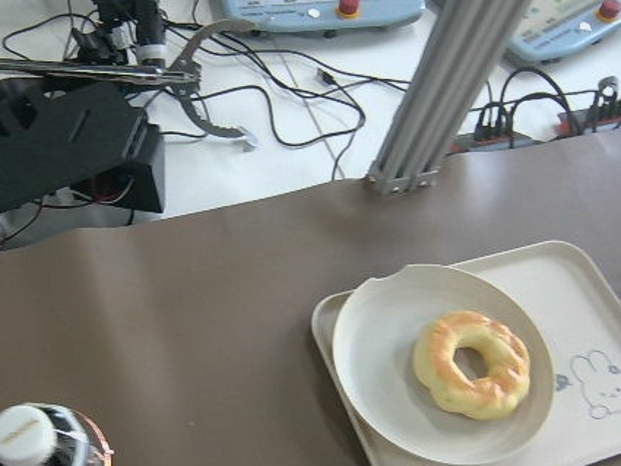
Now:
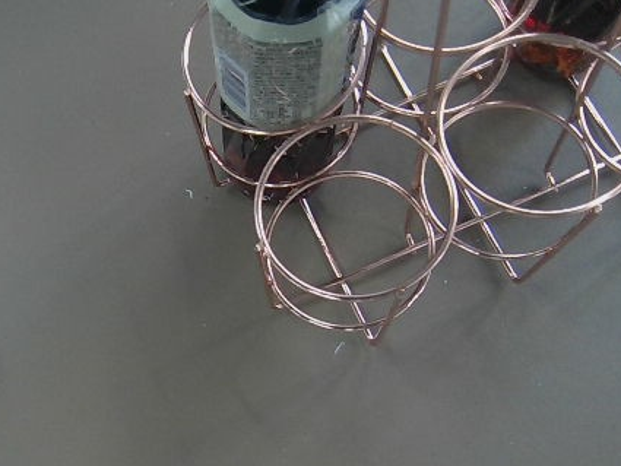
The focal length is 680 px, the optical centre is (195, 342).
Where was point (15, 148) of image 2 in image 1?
out of view
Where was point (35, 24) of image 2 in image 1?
out of view
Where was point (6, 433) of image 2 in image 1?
out of view
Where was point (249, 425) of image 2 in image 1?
out of view
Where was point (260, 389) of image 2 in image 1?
out of view
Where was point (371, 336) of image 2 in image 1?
out of view
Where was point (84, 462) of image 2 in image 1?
out of view
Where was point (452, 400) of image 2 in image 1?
out of view
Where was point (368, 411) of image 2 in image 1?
out of view
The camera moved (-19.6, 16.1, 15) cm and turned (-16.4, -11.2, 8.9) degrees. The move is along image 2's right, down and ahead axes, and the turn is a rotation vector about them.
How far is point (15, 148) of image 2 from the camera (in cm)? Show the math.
Same point in image 1: out of view, so can't triangulate
Estimated depth ~ 46.4 cm
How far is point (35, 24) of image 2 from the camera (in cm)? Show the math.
Same point in image 1: out of view, so can't triangulate
Estimated depth ~ 48.2 cm
